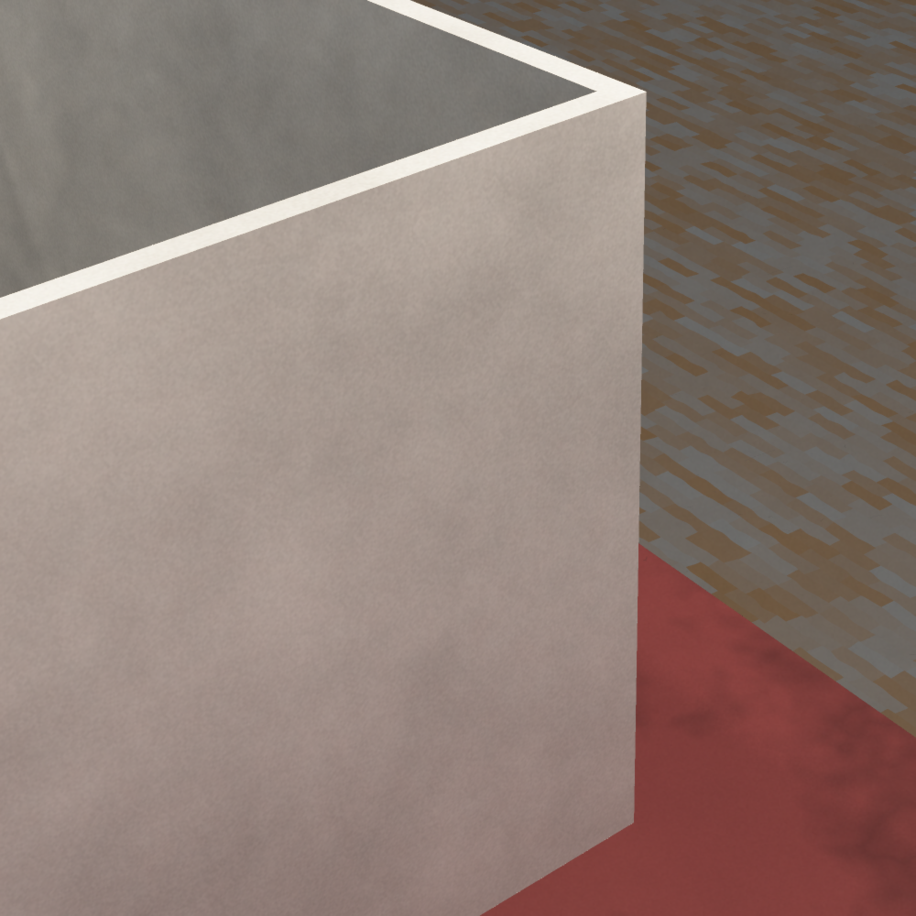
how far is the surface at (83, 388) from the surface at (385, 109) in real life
~131 millimeters
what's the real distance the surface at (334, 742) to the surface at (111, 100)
~205 millimeters
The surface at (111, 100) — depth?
~517 millimeters
